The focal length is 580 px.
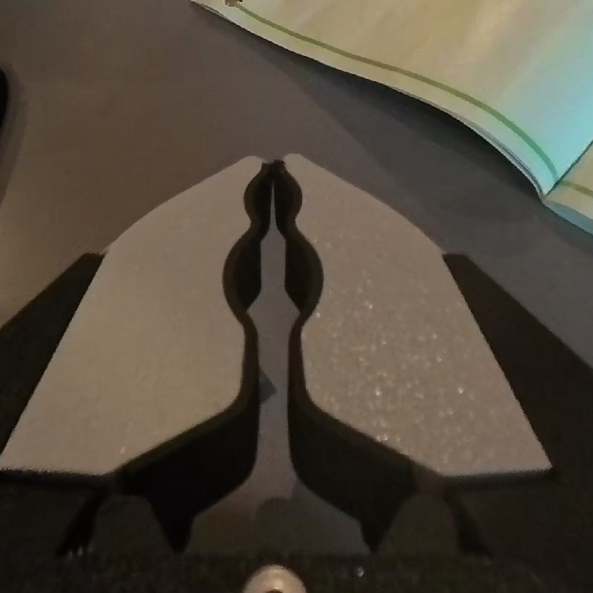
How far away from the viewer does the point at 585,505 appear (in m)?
0.067

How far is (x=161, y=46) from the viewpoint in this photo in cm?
25.2

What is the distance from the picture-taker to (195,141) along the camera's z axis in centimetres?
22.7

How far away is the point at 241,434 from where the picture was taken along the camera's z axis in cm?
7.5

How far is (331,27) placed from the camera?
23.0 cm

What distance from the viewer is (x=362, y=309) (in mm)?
87

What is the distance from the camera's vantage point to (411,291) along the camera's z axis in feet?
0.297

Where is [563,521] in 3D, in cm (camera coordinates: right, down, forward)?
(2.7, 2.2, 6.6)

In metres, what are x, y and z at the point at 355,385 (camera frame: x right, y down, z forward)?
(0.007, 0.010, 0.077)

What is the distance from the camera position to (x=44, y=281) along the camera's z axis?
0.212 m

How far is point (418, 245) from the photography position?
0.099m
